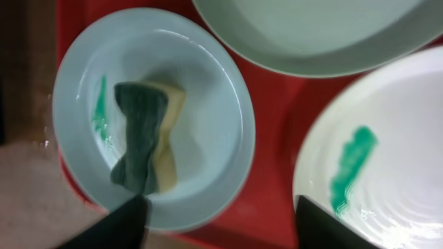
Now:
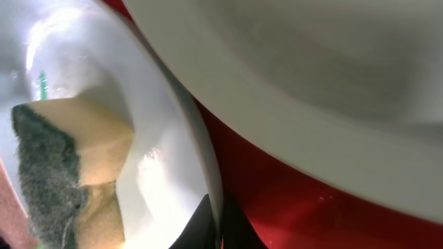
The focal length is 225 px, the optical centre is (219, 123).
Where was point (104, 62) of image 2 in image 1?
[166, 58]
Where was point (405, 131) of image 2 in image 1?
[323, 57]
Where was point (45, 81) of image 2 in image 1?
[106, 82]
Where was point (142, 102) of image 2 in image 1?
[195, 75]
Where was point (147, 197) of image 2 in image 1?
[199, 138]
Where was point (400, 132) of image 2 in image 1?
[321, 58]
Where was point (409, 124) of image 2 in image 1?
[323, 54]
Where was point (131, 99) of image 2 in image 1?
[186, 76]
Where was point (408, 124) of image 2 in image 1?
[323, 54]
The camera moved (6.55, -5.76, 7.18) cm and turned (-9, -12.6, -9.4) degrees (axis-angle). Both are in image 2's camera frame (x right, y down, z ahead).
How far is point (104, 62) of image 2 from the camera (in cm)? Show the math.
Match in image 1: (166, 58)
Lens distortion: small
Corrected for the turn = (166, 58) rotated by (9, 12.6, 9.4) degrees = (229, 15)
Shift in x = 229 - 104 = 125 px
Pixels from centre = 229 - 219 = 10 px
Depth = (focal length * move right - pixels from centre * move ahead) / shift = (225 * 6.55 - 10 * 7.18) / 125 = (1473.75 - 71.8) / 125 = 1401.95 / 125 = 11.2 cm
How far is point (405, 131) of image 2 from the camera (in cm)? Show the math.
Match in image 1: (323, 57)
Lens distortion: small
Corrected for the turn = (323, 57) rotated by (9, 12.6, 9.4) degrees = (416, 30)
Shift in y = 30 - 131 = -101 px
Pixels from centre = 30 - 123 = -93 px
Depth = (focal length * move down - pixels from centre * move ahead) / shift = (225 * (-5.76) - (-93) * 7.18) / (-101) = (-1296 - (-667.74)) / (-101) = -628.26 / (-101) = 6.2 cm
